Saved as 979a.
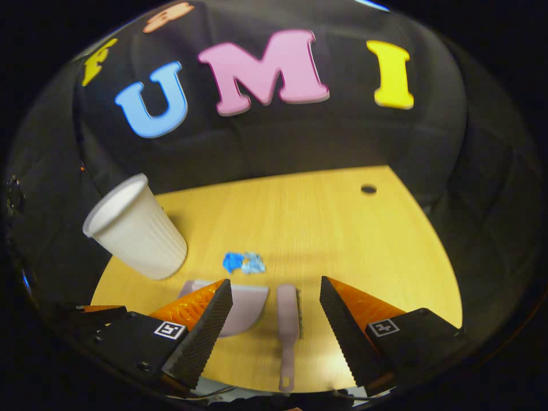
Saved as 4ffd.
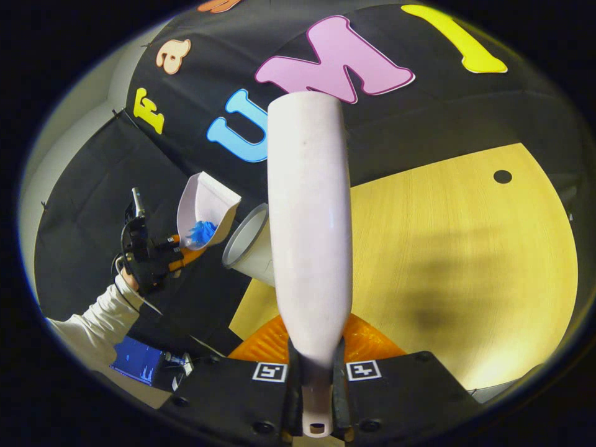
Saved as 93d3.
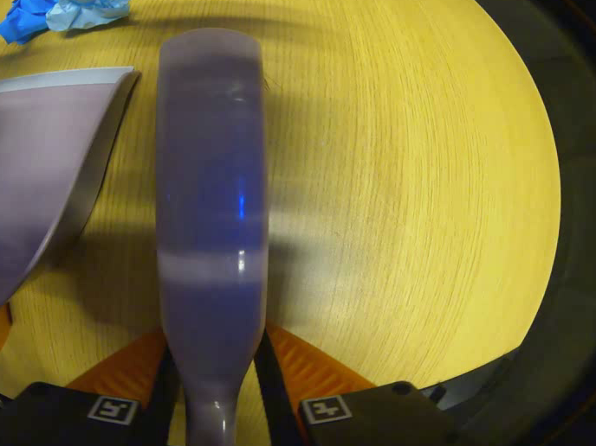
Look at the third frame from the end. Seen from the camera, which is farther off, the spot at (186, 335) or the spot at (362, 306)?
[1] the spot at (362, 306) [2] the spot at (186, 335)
1
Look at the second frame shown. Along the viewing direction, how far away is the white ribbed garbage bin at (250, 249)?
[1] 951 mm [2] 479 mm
2
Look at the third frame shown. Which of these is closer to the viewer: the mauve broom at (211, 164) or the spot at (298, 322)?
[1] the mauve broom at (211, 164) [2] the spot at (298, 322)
1
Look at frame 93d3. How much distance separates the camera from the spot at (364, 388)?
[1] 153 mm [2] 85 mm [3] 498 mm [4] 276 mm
2
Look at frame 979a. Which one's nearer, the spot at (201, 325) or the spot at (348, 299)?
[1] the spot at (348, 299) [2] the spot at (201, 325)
2
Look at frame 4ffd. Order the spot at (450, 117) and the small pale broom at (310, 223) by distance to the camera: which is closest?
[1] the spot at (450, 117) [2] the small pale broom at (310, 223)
2
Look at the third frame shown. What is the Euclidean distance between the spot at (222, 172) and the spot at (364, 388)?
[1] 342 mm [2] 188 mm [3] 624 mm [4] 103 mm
4
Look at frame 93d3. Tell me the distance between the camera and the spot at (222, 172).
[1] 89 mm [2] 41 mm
1
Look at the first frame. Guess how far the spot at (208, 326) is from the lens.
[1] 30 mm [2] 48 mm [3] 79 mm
3
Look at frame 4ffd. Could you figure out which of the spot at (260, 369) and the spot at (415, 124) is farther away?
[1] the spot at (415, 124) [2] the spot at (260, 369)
1
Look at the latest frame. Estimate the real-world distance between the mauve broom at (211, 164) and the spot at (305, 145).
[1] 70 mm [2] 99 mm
1
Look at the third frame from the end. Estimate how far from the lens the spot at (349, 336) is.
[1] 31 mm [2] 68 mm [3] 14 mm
2
